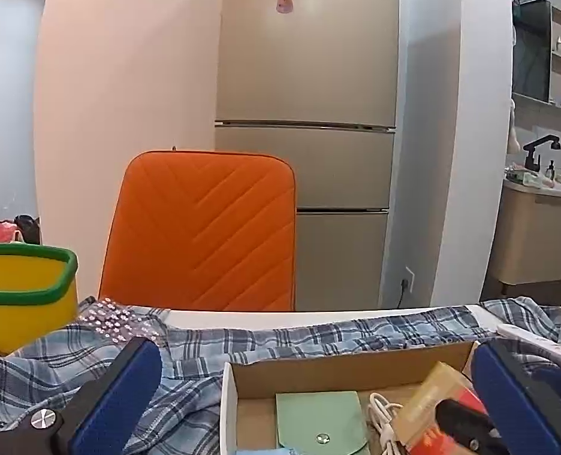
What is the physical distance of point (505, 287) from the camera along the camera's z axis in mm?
1720

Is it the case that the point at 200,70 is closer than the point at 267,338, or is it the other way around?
the point at 267,338

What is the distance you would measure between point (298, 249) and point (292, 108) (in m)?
0.412

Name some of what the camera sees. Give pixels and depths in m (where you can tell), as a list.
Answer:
- white cable (394, 451)
- green pouch (325, 424): 0.256 m

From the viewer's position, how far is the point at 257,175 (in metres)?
0.611

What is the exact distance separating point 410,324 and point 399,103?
52.77 inches

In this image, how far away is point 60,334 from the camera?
0.297m

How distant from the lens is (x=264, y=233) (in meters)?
0.600

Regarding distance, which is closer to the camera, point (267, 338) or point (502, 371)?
point (502, 371)

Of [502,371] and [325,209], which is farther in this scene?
[325,209]

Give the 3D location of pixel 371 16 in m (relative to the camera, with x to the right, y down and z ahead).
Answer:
(0.252, -0.621, 0.928)

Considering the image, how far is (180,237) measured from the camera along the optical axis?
2.098 feet

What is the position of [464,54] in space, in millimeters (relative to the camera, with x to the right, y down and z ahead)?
(615, -600, 1042)

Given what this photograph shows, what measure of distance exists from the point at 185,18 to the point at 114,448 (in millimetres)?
1604

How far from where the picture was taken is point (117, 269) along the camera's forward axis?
658 millimetres

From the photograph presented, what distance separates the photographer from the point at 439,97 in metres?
1.209

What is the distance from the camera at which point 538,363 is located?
0.296m
